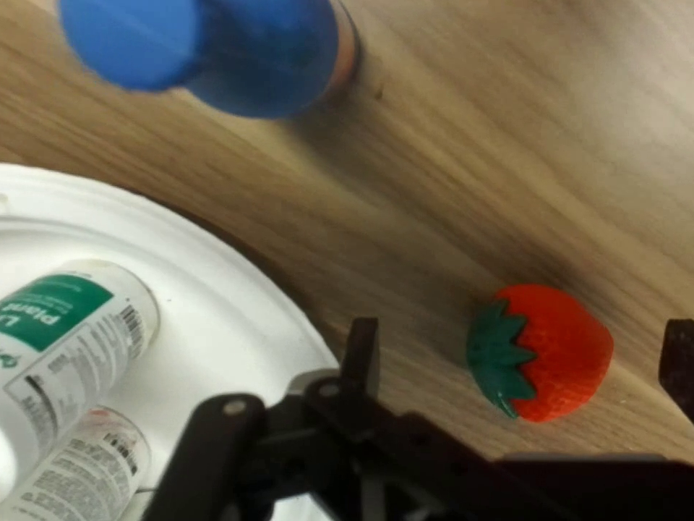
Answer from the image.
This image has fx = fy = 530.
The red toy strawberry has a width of 4.4 centimeters.
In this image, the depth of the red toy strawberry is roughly 15.9 centimeters.
